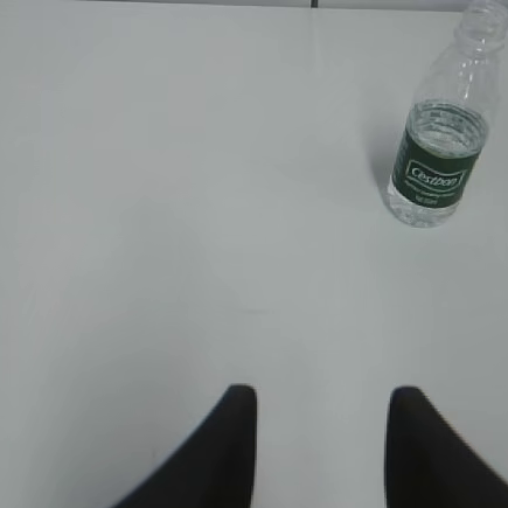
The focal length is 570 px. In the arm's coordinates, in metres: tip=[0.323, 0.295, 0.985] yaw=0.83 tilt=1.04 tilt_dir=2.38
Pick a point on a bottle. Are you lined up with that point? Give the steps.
Bottle: pixel (442, 139)
Going straight down, the gripper lands: below the image
Offset right in the image ≈ 0.087 m
Offset up in the image ≈ 0.269 m
Image right, in the arm's axes = (cos(yaw), sin(yaw)) = (cos(0.83), sin(0.83)) = (0.675, 0.738)
Image up, in the arm's axes = (-sin(yaw), cos(yaw)) = (-0.738, 0.675)
Move = offset right × image right + offset up × image up = 0.087 × (0.675, 0.738) + 0.269 × (-0.738, 0.675) = (-0.140, 0.246) m
Target = tip + move = (0.323, 0.295) + (-0.140, 0.246) = (0.183, 0.541) m
Length of the move = √((-0.140)² + 0.246²) = 0.283 m
Lined up (within 0.02 m)? 0.283 ≥ 0.02, so no
